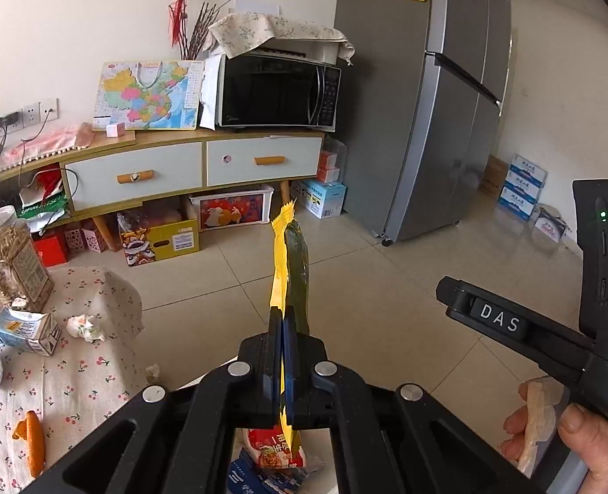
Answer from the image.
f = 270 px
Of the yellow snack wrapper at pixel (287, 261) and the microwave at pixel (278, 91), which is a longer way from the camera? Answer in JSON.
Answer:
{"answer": "microwave"}
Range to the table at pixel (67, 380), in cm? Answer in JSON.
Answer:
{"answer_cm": 19.5}
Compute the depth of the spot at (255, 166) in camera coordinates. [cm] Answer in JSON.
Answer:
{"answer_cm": 97.2}
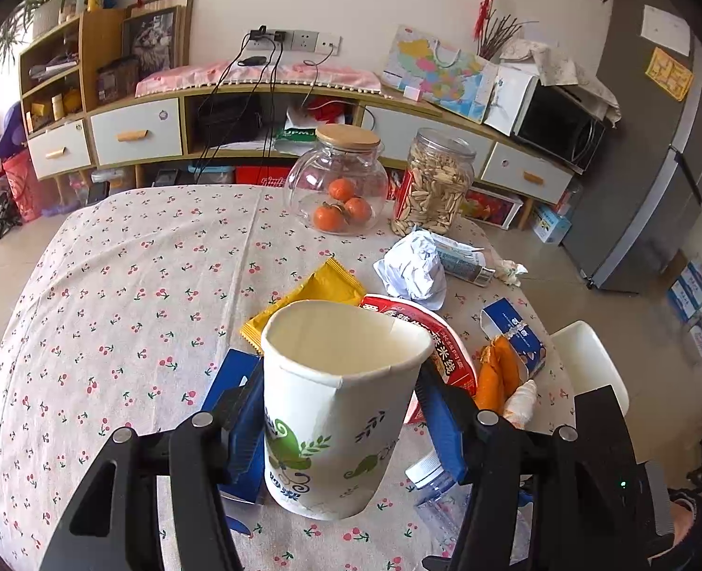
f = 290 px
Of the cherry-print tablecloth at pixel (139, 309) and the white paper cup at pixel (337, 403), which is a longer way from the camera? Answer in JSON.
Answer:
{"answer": "cherry-print tablecloth"}
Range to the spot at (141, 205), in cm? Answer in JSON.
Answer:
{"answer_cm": 36.0}
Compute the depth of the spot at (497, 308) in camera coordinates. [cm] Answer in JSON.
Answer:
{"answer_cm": 32.4}
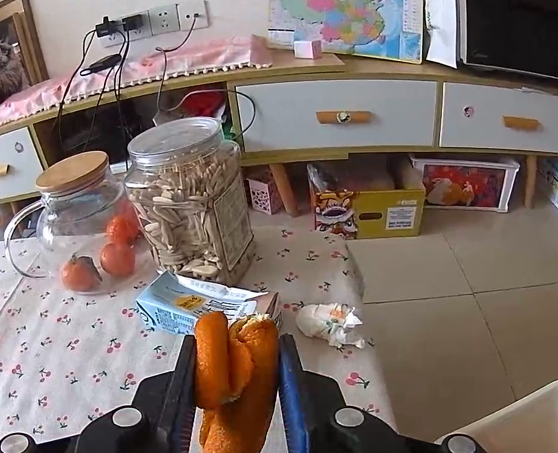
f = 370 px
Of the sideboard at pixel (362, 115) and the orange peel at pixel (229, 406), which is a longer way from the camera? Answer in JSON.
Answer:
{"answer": "sideboard"}
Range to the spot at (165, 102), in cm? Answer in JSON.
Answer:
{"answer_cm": 92.9}
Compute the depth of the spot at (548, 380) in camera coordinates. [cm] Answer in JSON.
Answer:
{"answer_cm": 53.5}
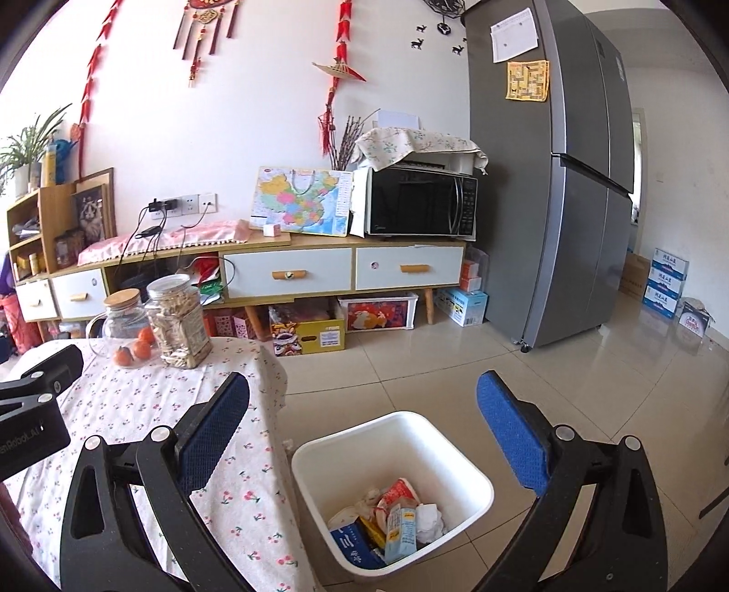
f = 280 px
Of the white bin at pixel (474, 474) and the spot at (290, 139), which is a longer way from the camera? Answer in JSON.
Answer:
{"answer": "spot at (290, 139)"}
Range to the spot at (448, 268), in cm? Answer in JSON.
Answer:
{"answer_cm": 117.3}
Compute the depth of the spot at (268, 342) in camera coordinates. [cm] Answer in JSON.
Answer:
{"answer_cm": 109.3}
